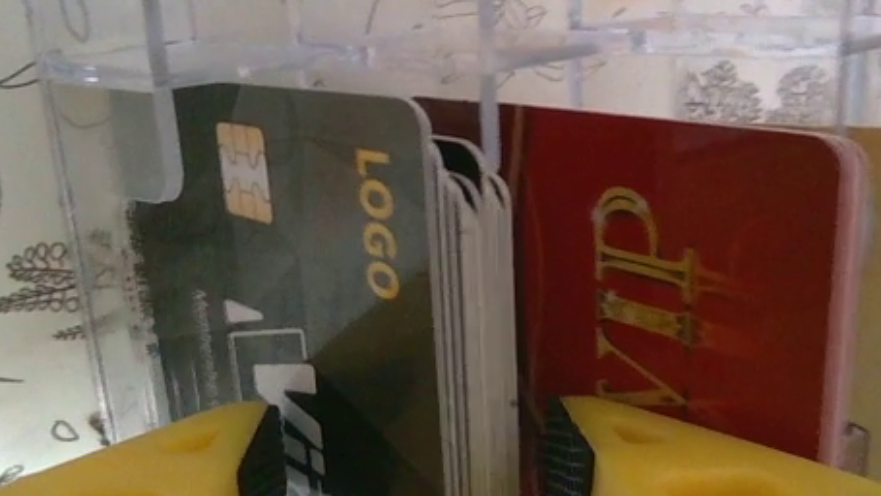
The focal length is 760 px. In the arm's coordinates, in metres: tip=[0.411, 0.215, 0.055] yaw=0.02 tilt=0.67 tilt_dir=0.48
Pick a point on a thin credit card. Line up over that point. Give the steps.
Thin credit card: at (287, 262)
Going straight down, the gripper lands at: (416, 435)
Offset right in the image ~ -0.015 m
Offset up in the image ~ 0.024 m
Image right, in the arm's axes = (cos(yaw), sin(yaw)) = (cos(0.02), sin(0.02)) = (1.000, 0.020)
Image up, in the arm's axes = (-sin(yaw), cos(yaw)) = (-0.020, 1.000)
Move = offset right * image right + offset up * image up = -0.015 * (1.000, 0.020) + 0.024 * (-0.020, 1.000) = (-0.015, 0.024) m
Goal = tip + move = (0.411, 0.215) + (-0.015, 0.024) = (0.396, 0.239) m
Distance to move = sqrt((-0.015)**2 + 0.024**2) = 0.028 m
Already lined up (within 0.02 m)? 0.028 >= 0.02, so no
